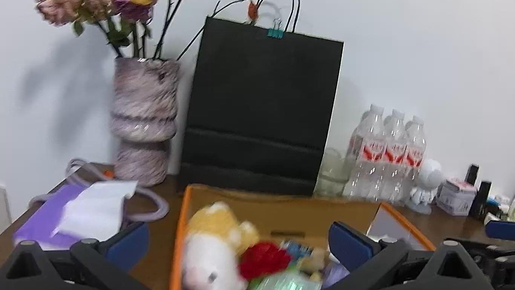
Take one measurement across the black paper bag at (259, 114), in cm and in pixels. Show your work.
Actual size ≈ 25.2 cm
Opposite edges: (188, 102), (329, 127)
Apparent size = √((329 - 188)² + (127 - 102)²) = 143 px
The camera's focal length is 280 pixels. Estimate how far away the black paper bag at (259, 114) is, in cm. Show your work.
Depth = focal length · actual size / apparent size = 280 · 25.2 / 143 = 49.3 cm
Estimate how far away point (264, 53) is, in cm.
46.8
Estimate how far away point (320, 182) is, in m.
0.593
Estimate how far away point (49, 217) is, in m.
0.247
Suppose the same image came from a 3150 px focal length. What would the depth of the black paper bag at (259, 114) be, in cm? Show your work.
Depth = focal length · actual size / apparent size = 3150 · 25.2 / 143 = 555.1 cm
